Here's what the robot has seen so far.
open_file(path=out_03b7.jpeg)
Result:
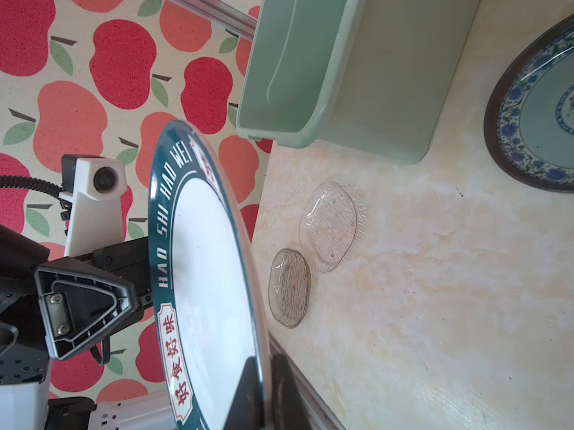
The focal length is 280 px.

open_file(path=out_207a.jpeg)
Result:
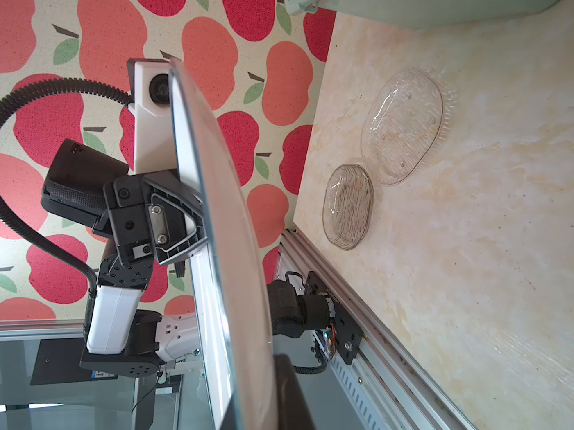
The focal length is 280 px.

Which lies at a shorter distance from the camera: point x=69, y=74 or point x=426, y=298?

Point x=426, y=298

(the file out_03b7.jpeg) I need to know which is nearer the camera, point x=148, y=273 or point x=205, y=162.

Point x=205, y=162

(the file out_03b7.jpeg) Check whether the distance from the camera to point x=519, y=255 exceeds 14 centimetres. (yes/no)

Yes

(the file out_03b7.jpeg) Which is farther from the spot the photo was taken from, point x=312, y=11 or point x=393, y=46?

Point x=312, y=11

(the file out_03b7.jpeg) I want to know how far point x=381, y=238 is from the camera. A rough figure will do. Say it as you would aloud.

Forty-one centimetres

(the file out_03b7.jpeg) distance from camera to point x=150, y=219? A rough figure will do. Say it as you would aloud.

Twenty centimetres

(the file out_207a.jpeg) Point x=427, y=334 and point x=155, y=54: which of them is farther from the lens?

Point x=155, y=54

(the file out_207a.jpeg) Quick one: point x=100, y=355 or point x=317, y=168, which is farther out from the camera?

Point x=317, y=168

